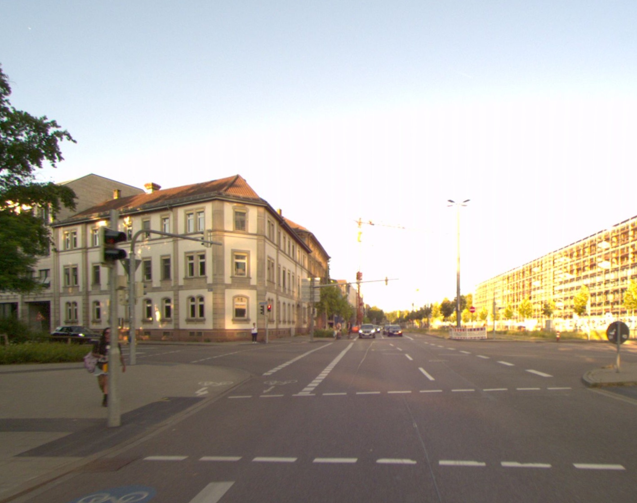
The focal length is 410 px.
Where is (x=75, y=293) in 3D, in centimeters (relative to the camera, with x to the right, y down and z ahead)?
(-2445, 489, 4723)

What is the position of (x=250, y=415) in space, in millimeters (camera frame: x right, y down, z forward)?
(-1277, 3124, 7683)

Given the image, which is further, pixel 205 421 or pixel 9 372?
pixel 9 372

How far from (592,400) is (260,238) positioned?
3287 cm

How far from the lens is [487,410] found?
6777 mm

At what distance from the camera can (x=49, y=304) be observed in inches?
2136

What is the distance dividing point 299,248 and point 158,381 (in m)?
42.1

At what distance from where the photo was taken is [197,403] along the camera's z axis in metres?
9.24

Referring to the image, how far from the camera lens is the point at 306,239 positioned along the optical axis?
62.1 metres

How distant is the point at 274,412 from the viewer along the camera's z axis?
7.84 meters

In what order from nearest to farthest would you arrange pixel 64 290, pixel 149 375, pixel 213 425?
pixel 213 425
pixel 149 375
pixel 64 290

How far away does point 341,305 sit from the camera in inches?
2242

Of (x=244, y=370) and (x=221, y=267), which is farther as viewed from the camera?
(x=221, y=267)

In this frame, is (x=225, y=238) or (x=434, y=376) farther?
(x=225, y=238)

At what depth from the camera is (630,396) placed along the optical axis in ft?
23.2

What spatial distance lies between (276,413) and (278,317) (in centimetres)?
3416

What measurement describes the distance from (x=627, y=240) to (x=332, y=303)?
53575 mm

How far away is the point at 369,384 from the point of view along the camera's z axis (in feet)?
34.9

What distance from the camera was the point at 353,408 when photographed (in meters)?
7.70

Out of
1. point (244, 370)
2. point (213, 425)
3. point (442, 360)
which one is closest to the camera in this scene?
point (213, 425)

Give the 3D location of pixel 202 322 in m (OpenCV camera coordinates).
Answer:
(-9.67, 6.25, 36.85)

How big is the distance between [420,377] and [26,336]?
1824cm

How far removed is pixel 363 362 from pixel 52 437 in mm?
11424
